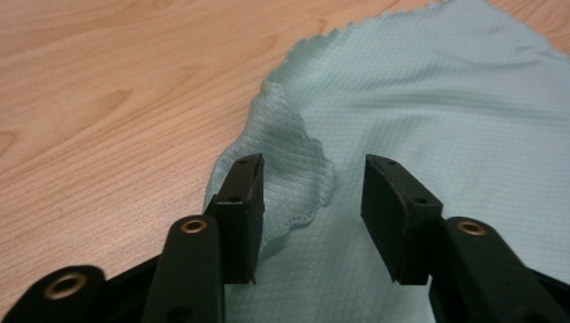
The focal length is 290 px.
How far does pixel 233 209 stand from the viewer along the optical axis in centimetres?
7.1

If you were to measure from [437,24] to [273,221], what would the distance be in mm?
166

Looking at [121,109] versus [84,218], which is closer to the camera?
[84,218]

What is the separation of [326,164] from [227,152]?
0.140 feet

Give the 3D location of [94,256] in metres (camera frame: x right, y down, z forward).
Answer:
(-0.072, 0.036, 0.110)

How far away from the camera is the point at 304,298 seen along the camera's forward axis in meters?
0.106

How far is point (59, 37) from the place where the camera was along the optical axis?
15.7cm

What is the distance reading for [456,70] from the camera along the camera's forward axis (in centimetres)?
16.5

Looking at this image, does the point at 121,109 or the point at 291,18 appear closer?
the point at 121,109

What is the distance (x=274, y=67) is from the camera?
6.13 inches

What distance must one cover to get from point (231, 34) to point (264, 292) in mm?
138

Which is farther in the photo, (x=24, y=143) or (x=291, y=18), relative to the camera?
(x=291, y=18)

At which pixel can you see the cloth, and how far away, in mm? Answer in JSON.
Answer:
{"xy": [296, 162], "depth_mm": 114}

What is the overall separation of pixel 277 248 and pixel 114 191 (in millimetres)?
74

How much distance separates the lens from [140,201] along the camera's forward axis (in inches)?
4.75

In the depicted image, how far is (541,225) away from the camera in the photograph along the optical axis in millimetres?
126

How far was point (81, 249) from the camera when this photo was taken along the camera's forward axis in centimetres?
11.1

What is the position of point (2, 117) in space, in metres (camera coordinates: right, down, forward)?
(-0.130, -0.020, 0.133)
